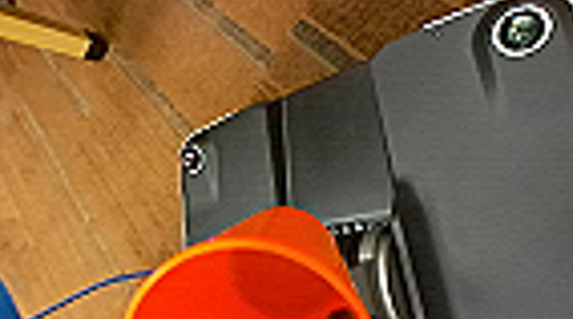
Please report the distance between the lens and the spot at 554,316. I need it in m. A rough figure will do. 0.35 meters
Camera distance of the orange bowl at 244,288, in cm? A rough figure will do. 16 centimeters
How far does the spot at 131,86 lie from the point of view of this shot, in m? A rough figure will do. 1.28 meters
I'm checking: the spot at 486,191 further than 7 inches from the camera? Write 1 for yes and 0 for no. 1
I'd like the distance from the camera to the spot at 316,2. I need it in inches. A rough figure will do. 35 inches
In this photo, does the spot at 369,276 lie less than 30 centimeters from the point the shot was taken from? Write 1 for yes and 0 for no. 0
